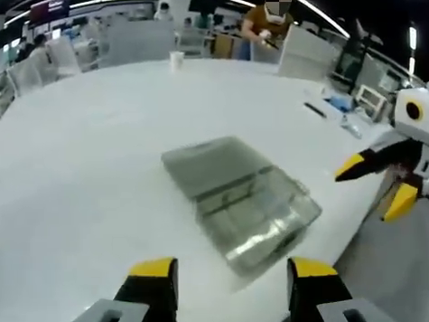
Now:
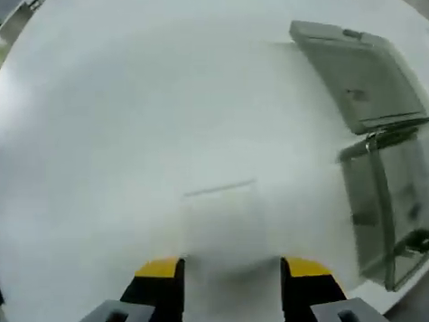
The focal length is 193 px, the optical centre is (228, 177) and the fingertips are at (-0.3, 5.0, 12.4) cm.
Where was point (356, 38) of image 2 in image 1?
[206, 148]
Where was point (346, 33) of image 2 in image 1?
[198, 148]
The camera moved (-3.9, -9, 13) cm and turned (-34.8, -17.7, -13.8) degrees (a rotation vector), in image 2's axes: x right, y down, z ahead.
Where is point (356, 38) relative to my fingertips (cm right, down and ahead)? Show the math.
In image 1: (206, 148)
Lens distortion: too large to triangulate
Estimated depth ~ 13.4 cm
Right of the camera ~ 14.1 cm
Down from the camera ~ -15.3 cm
From the fingertips = (right, down, depth) - fingertips = (14.1, -15.3, 13.4) - (-0.3, 5.0, 12.4) = (14.4, -20.3, 1.0) cm
Would closing now pinch that exact spot? no
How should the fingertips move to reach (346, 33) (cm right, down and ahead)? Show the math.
In image 1: (198, 148)
Lens distortion: too large to triangulate
Estimated depth ~ 13.1 cm
Right of the camera ~ 12.4 cm
Down from the camera ~ -15.1 cm
From the fingertips = (right, down, depth) - fingertips = (12.4, -15.1, 13.1) - (-0.3, 5.0, 12.4) = (12.7, -20.1, 0.7) cm
Would closing now pinch that exact spot? no
